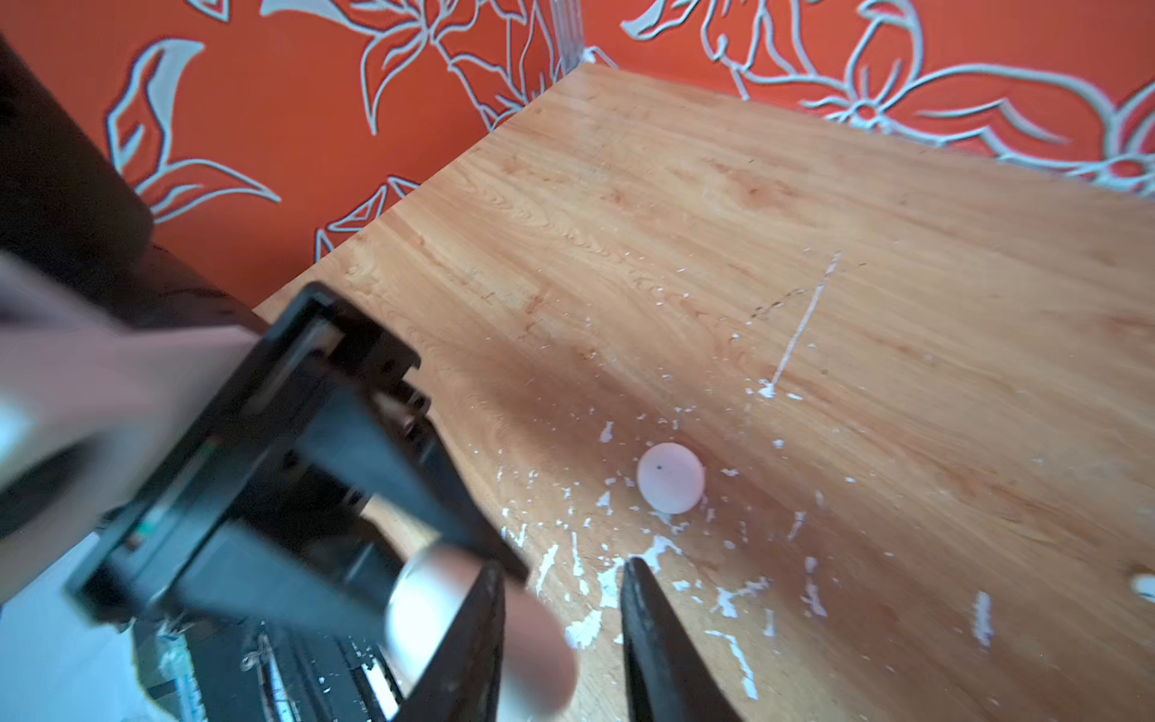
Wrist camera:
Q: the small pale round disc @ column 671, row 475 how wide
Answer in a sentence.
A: A grasp on the small pale round disc @ column 671, row 475 requires a jaw opening of about 4.9cm.
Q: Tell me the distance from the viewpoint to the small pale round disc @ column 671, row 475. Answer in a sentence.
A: The distance between the camera and the small pale round disc @ column 671, row 475 comes out to 30.3cm.
